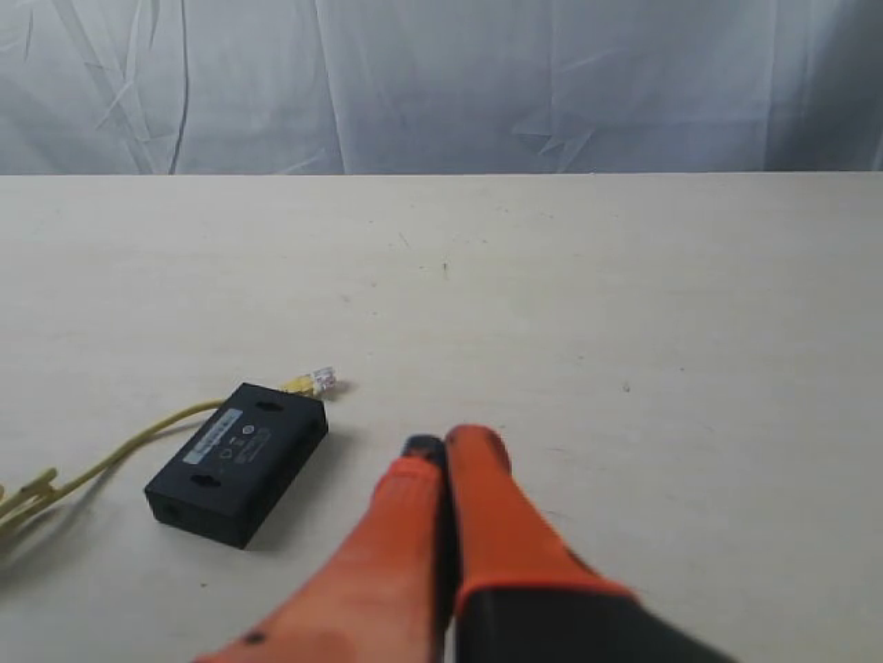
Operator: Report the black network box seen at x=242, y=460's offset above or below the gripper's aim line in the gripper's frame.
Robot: 0.122 metres down
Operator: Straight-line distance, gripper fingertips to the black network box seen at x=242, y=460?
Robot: approx. 0.252 metres
